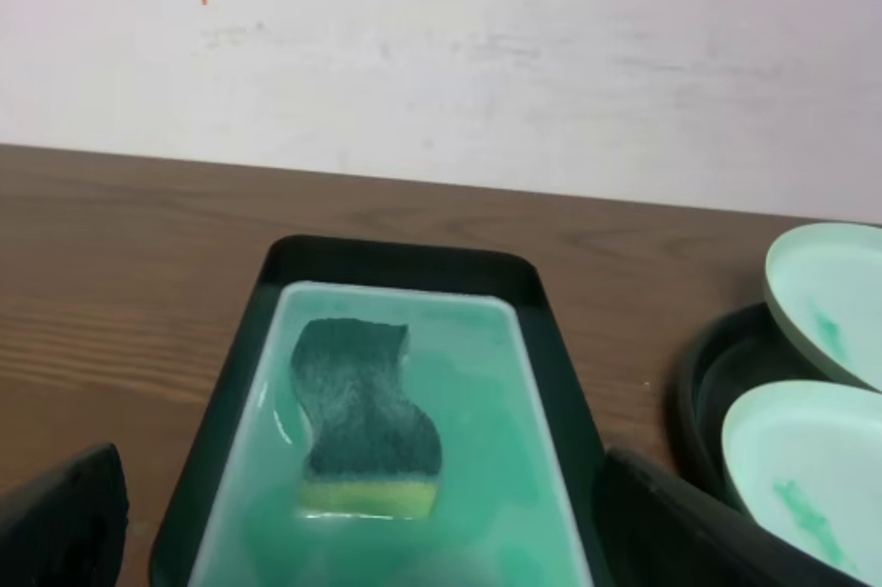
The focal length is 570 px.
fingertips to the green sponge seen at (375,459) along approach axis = 14.8 cm
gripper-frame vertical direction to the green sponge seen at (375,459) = down
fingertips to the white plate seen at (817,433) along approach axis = 17.7 cm
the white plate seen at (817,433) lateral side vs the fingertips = right
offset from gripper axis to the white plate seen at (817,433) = 26.2 cm right; 15.0 cm down
